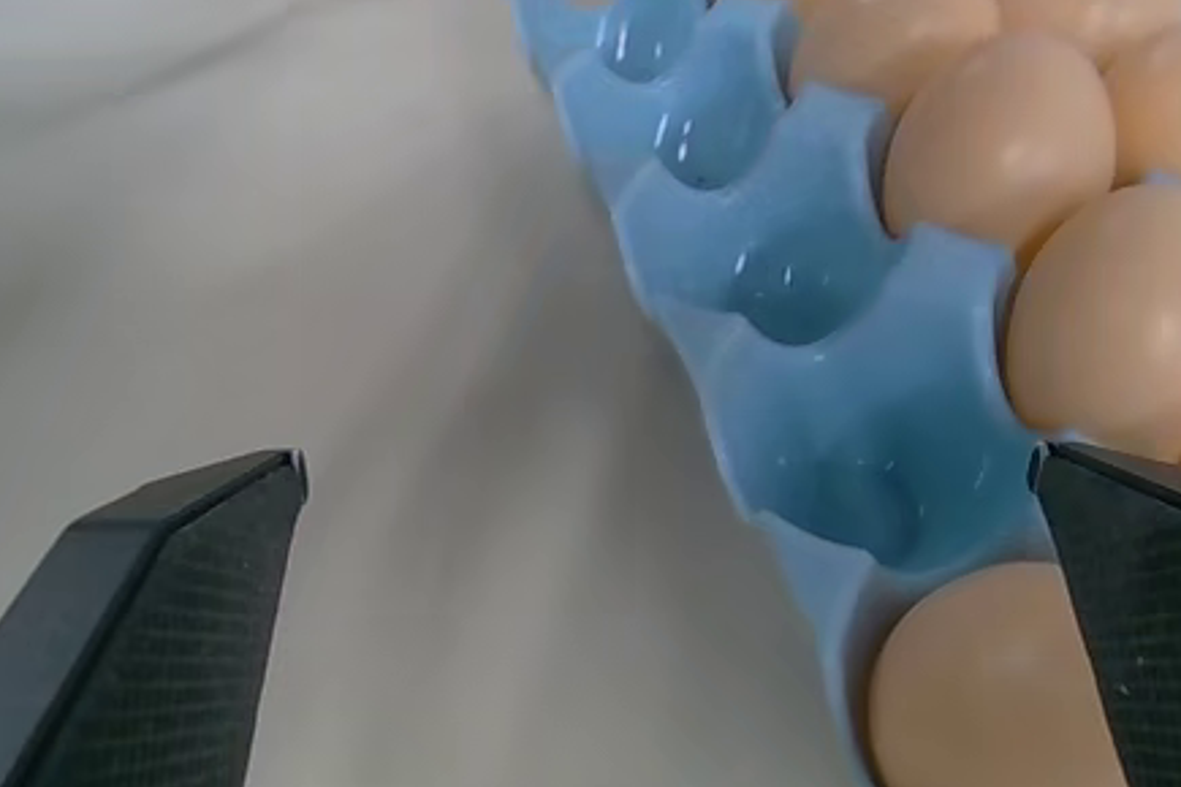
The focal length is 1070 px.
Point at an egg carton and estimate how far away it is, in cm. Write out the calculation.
Location: (837, 343)
Edge pixels: (728, 484), (994, 361)
Size in the image = sqrt((994 - 728)^2 + (484 - 361)^2) = 293 px
Real size ≈ 4.5 cm
Depth = focal length * real size / size in the image = 1070 * 4.5 / 293 = 16.4 cm
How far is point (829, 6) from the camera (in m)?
0.21
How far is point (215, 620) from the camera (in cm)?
8.0
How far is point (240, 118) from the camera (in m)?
0.27
